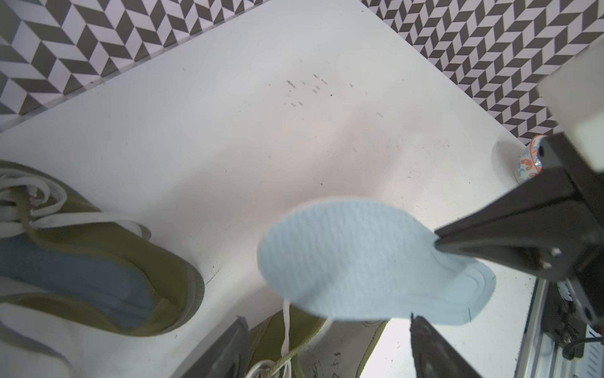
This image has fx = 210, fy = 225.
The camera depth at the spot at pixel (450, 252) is 16.5 cm.
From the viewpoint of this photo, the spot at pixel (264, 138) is 32.5 cm away.
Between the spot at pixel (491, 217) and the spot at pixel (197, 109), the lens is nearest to the spot at pixel (491, 217).
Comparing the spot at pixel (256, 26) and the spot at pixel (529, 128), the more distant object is the spot at pixel (529, 128).
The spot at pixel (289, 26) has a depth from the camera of 42.6 cm.
